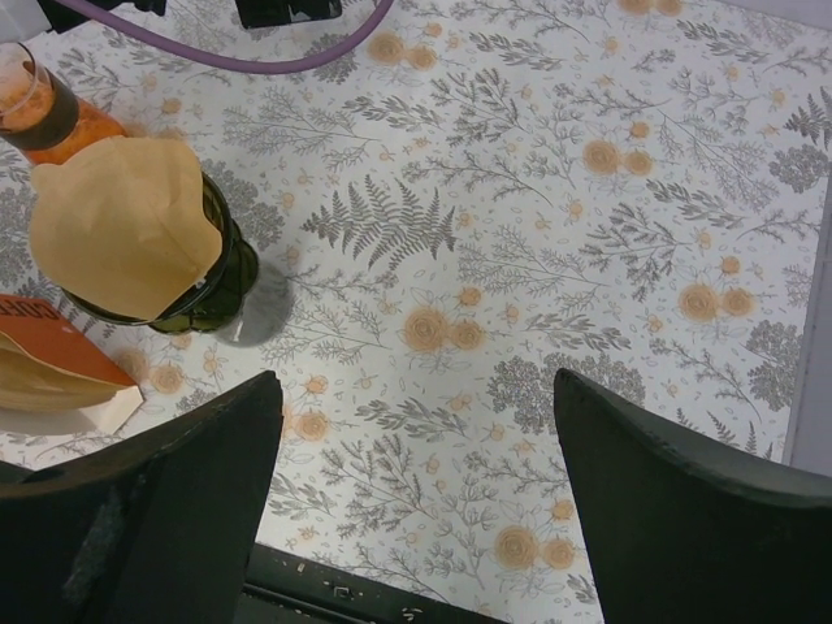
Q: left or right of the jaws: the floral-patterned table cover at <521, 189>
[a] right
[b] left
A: a
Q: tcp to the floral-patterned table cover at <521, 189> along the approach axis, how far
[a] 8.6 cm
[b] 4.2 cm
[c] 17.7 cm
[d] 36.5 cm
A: d
